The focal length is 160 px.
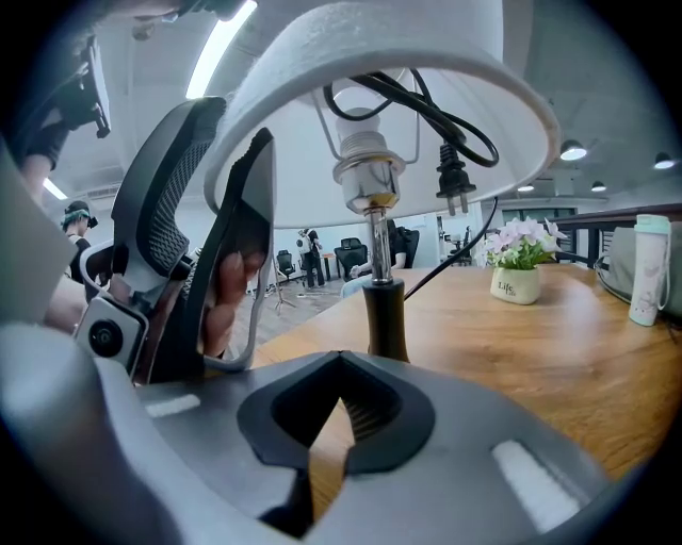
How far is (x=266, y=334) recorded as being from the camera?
1.83 metres

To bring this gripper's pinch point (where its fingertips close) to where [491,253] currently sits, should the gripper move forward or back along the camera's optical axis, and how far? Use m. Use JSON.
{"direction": "forward", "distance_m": 0.171}

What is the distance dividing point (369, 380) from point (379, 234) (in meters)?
0.10

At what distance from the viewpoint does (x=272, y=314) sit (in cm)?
246.7

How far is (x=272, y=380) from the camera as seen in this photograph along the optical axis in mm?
66

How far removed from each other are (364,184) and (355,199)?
0.043 ft

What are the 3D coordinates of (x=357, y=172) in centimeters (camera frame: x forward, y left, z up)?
(11.0, -1.2, 7.5)

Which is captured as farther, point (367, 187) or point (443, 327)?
point (443, 327)

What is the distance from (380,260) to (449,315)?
27.6cm

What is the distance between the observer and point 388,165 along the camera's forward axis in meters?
0.11

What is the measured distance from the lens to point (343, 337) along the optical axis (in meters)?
0.29

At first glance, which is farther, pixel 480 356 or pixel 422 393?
pixel 480 356

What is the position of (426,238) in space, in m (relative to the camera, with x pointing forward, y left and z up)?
(3.484, -1.987, 0.783)

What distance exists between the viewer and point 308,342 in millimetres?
290

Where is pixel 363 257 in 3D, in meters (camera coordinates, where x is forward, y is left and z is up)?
(2.256, -0.312, 0.216)

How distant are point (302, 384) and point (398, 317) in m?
0.09

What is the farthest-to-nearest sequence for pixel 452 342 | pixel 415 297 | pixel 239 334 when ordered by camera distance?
pixel 239 334 → pixel 415 297 → pixel 452 342

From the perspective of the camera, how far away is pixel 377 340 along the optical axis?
12.7 centimetres

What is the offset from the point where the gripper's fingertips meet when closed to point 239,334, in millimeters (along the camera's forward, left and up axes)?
(1740, 1349, -774)

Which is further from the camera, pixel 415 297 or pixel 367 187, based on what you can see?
pixel 415 297

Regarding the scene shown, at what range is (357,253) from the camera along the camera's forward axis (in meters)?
2.25

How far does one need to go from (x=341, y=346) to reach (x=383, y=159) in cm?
26.7

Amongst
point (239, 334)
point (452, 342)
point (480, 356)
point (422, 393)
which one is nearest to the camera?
point (422, 393)

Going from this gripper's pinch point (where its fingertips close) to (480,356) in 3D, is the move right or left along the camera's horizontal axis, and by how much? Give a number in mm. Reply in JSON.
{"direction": "right", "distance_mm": 195}

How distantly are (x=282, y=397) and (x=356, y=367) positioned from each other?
43 mm

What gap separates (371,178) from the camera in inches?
4.26

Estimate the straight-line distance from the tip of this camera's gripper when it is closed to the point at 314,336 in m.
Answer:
0.22
